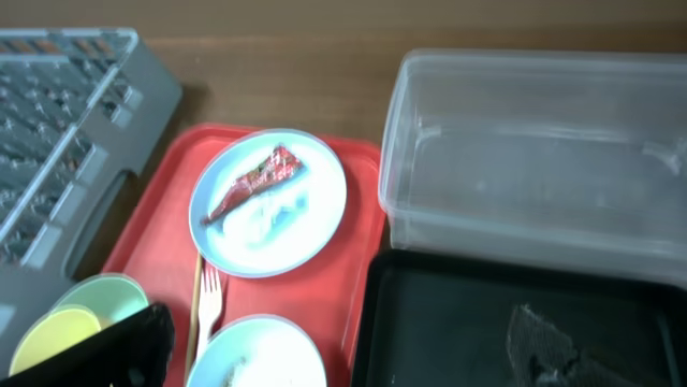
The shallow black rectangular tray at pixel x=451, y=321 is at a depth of 32.7 centimetres.
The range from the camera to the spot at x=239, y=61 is 55.5 centimetres.
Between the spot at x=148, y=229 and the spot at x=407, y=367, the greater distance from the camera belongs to the spot at x=148, y=229.
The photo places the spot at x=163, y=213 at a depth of 43.4 centimetres.
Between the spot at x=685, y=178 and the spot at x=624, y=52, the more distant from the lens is the spot at x=624, y=52.
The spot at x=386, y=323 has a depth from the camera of 33.5 centimetres.
